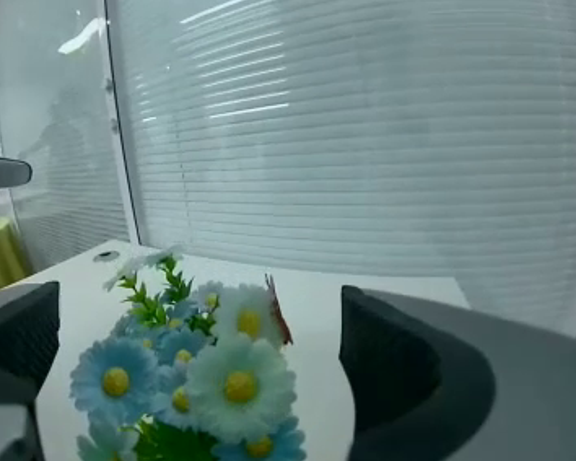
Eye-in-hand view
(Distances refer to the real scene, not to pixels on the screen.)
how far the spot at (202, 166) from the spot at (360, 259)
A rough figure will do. ~32 centimeters
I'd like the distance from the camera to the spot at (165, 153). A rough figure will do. ~44 centimeters
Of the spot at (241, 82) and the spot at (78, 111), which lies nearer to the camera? the spot at (241, 82)
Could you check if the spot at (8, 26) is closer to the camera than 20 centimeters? no
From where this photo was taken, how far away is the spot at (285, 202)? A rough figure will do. ~42 centimeters
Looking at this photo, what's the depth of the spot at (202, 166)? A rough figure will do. ~43 centimeters
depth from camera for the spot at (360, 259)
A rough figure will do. ~44 centimeters
